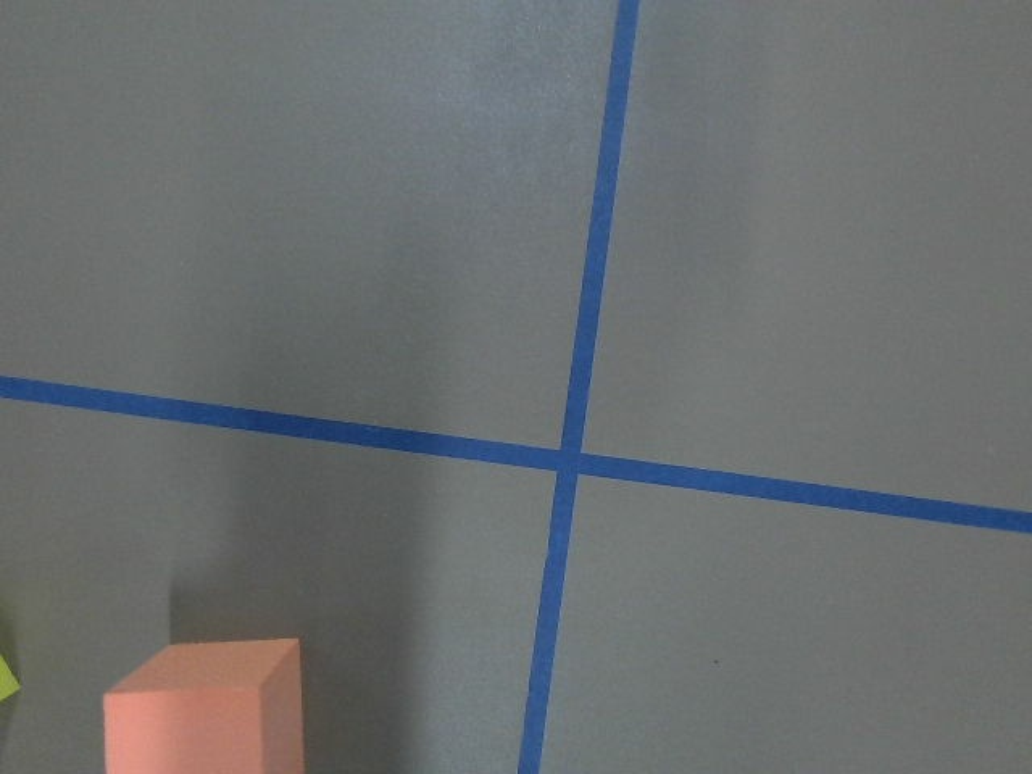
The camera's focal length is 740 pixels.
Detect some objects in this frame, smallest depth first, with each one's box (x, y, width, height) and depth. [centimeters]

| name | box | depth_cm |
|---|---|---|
| orange cube | [103, 639, 200, 135] | 28.5 |
| yellow-green block | [0, 656, 19, 45] | 33.6 |

